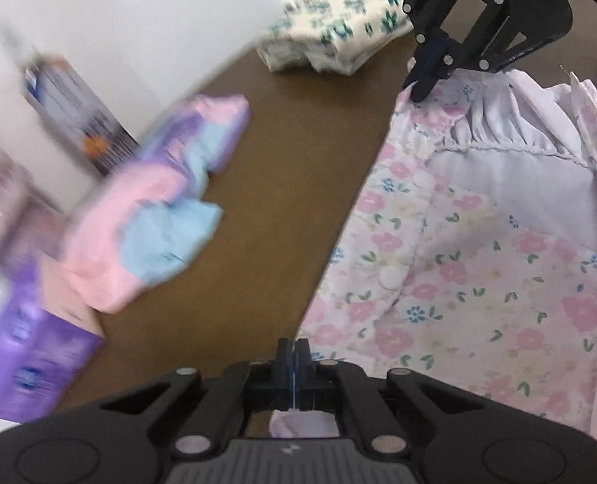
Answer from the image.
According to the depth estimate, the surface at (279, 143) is 29.2 cm from the camera.
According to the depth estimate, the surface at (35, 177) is 33.0 cm from the camera.
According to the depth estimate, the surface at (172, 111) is 44.0 cm from the camera.
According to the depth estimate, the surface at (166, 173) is 30.1 cm from the camera.
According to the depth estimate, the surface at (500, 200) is 18.3 cm from the camera.
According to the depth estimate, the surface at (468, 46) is 17.2 cm from the camera.
